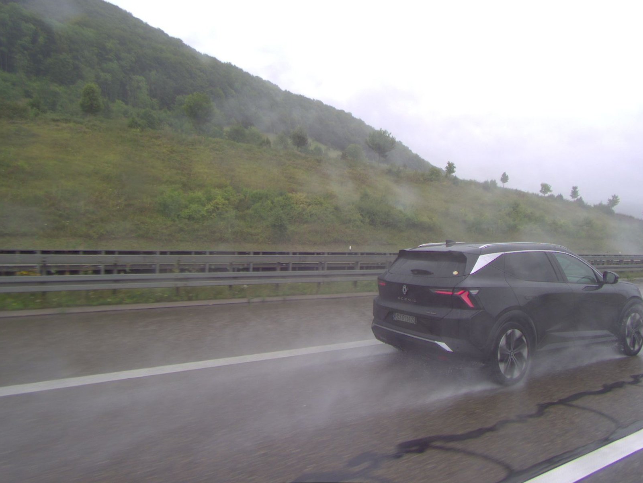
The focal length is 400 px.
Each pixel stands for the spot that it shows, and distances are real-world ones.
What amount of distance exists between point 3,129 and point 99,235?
76.8 feet

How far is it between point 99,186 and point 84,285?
3072 cm

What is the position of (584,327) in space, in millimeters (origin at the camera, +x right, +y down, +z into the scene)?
(3226, 1009, 4800)

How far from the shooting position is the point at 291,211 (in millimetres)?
39131

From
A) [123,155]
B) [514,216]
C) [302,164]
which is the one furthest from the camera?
[514,216]

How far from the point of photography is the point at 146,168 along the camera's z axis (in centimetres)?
4244

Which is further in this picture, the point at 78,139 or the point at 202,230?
the point at 78,139

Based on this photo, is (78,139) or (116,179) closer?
(116,179)

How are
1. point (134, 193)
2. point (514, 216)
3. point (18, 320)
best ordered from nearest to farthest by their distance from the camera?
1. point (18, 320)
2. point (134, 193)
3. point (514, 216)

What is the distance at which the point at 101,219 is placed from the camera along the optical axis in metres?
30.1

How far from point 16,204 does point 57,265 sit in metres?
24.0

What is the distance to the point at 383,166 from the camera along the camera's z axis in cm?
7302

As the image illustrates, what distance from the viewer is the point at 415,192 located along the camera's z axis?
208 feet

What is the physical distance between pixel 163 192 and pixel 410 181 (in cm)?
4529

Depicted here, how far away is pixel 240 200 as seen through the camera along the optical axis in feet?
127

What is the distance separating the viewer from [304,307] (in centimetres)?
340

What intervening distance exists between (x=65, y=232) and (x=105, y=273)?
69.6 feet

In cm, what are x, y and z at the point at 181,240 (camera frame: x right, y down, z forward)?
(-1094, -12, 3126)

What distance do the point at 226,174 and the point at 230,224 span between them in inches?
549

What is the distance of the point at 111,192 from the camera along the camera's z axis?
33.5m

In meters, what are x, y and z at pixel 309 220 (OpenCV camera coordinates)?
(-1.21, -2.08, 40.40)

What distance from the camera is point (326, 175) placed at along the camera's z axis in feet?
189

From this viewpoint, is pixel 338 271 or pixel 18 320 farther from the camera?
pixel 18 320
